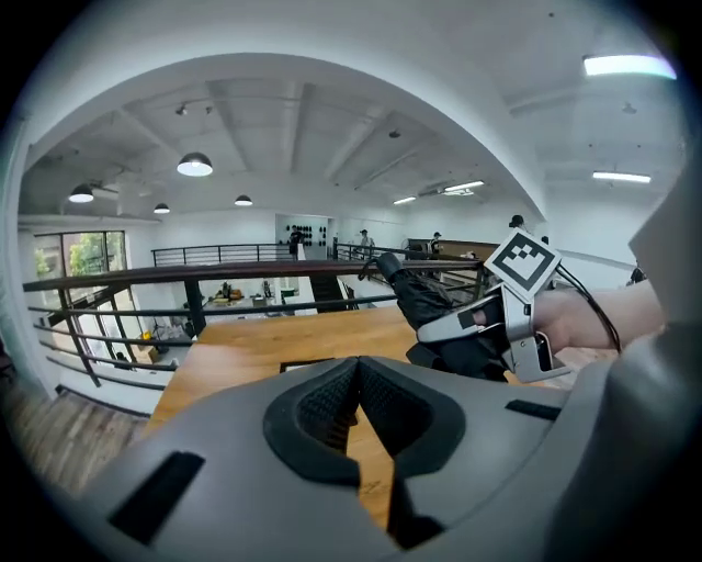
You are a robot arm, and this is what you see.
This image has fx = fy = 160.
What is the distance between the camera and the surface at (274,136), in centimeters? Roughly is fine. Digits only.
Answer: 310
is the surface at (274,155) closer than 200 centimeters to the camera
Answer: No.
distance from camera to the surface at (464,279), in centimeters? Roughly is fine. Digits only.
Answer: 213
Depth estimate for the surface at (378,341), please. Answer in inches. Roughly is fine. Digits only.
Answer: 23
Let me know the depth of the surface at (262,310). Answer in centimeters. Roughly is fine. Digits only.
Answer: 81
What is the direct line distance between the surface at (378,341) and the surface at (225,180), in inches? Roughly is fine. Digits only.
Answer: 274
